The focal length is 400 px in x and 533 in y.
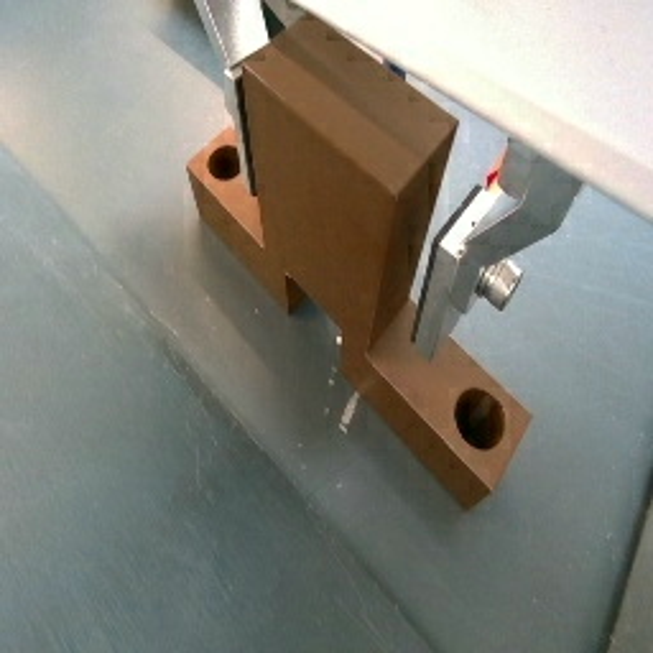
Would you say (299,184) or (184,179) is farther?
(184,179)

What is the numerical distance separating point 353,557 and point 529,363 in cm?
11.3

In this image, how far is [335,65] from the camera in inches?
4.79

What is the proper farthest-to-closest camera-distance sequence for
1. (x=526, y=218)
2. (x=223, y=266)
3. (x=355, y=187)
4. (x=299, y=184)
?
(x=223, y=266) → (x=299, y=184) → (x=355, y=187) → (x=526, y=218)

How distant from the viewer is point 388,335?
0.548ft

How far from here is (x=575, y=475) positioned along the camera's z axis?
0.176 meters

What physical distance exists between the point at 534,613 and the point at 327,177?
15.0cm

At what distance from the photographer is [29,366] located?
0.460 ft

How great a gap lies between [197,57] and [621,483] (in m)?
0.315

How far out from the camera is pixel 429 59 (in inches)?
2.92

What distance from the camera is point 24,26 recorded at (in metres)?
0.297

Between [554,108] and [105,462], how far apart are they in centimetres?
14.0

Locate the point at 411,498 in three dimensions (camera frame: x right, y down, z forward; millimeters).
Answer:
(40, 56, 172)

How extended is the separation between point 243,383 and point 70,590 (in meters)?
0.100

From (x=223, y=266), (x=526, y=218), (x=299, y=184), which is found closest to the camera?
(x=526, y=218)

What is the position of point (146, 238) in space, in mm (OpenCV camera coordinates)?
(-98, -37, 224)

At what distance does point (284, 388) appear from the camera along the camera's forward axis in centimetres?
19.1

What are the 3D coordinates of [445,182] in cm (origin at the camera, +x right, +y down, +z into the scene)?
(7.6, -6.5, 23.9)

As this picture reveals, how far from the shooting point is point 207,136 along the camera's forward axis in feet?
0.833

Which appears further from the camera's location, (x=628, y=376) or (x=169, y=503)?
(x=628, y=376)

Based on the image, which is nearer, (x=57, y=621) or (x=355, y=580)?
(x=57, y=621)

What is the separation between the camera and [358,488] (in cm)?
17.4

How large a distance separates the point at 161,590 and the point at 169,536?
0.014 metres
